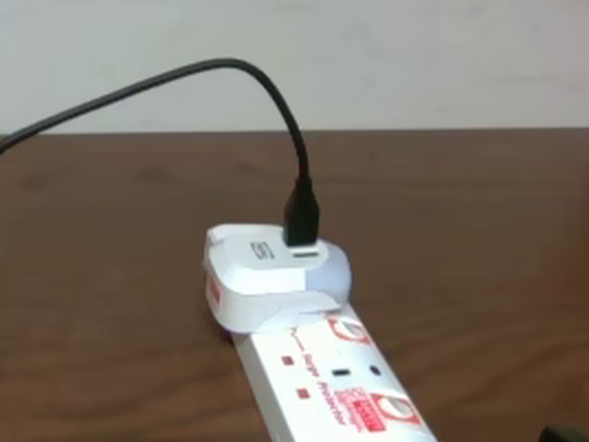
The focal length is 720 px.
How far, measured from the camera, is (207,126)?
646 mm

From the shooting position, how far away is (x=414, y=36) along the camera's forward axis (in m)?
0.67

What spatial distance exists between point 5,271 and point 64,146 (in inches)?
7.55

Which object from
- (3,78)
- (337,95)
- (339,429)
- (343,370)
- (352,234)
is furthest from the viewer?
(337,95)

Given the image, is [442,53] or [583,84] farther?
[583,84]

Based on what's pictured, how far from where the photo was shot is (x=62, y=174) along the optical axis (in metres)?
0.53

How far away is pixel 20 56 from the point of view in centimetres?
55.9

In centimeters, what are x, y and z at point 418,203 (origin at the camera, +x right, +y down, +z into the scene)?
(9.0, -1.3, 57.3)

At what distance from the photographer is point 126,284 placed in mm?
420

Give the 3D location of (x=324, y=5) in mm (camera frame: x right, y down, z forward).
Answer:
(22, -183, 627)

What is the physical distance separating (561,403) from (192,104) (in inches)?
15.04

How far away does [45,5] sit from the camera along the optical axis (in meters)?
0.55

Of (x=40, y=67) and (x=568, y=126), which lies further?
(x=568, y=126)

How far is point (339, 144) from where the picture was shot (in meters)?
0.66

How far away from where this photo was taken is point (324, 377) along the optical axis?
0.34 meters

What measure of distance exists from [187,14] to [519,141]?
332mm

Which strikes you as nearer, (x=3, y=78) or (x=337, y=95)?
(x=3, y=78)

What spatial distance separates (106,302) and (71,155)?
20.8cm

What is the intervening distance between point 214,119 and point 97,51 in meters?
0.12

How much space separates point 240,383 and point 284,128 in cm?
35.3

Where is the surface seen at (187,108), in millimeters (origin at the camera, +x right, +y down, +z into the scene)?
(-96, -100, 632)

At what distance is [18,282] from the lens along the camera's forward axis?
15.96 inches

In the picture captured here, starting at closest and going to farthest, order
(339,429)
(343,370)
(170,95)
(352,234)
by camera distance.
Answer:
(339,429) → (343,370) → (352,234) → (170,95)
